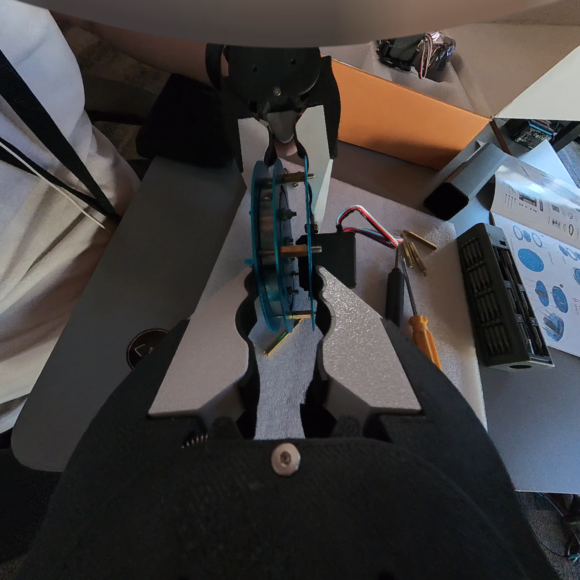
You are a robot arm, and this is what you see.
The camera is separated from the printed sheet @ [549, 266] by 35.2 cm.
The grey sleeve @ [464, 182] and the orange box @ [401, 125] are 11.6 cm apart.
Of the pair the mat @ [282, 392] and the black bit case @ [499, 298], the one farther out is the black bit case.
